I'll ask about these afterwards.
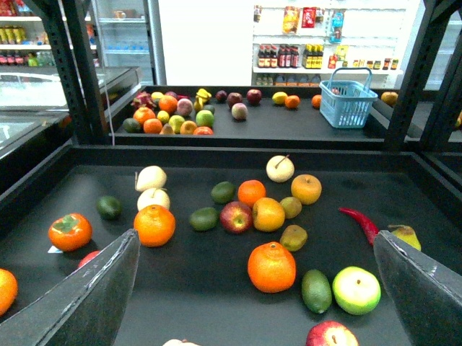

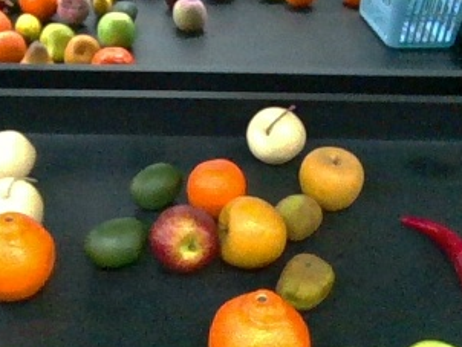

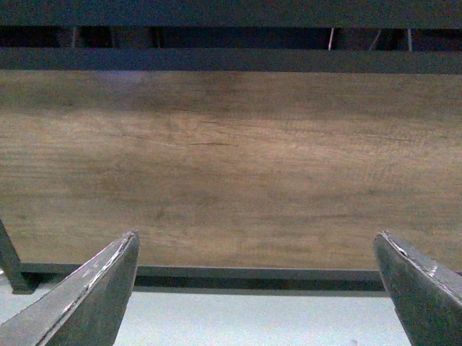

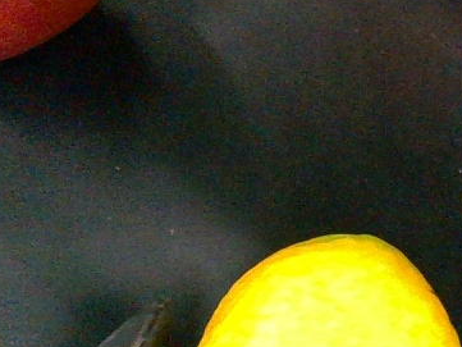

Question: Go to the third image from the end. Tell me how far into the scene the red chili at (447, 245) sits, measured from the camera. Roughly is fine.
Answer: approx. 77cm

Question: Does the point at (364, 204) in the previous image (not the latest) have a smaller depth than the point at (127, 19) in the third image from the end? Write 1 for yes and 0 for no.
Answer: 1

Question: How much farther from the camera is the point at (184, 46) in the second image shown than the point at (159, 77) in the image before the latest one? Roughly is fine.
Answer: 89cm

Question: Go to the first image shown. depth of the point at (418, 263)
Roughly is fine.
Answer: approx. 8cm

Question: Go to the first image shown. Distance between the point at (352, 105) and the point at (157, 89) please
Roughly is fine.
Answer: approx. 107cm

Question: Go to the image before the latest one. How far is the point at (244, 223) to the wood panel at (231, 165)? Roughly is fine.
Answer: approx. 13cm

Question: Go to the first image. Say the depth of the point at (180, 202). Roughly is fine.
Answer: approx. 83cm

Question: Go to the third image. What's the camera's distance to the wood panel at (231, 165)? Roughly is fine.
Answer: approx. 48cm

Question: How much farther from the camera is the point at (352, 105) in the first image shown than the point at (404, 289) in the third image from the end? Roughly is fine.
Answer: 54cm

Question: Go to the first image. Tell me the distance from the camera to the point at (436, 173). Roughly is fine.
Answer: approx. 84cm

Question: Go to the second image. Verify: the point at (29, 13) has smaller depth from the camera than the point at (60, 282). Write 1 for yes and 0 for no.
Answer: 0

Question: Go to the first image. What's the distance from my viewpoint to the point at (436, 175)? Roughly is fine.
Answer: approx. 83cm

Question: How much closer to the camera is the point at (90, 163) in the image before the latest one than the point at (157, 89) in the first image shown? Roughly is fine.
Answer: 120cm

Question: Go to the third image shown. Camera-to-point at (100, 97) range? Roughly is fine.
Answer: approx. 42cm

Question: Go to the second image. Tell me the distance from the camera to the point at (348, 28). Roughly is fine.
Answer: approx. 142cm

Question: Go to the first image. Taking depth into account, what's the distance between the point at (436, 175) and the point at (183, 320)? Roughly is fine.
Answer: approx. 80cm

